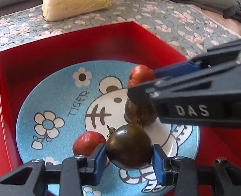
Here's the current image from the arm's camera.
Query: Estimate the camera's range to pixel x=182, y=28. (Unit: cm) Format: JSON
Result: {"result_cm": 49.3}
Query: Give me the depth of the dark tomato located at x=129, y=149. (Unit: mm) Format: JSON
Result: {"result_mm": 133}
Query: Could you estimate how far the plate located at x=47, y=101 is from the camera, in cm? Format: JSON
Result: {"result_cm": 23.6}
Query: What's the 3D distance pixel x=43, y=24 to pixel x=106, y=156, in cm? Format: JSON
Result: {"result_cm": 45.0}
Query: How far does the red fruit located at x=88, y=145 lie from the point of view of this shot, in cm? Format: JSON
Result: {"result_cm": 17.9}
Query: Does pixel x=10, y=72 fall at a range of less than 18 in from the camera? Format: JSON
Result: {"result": true}
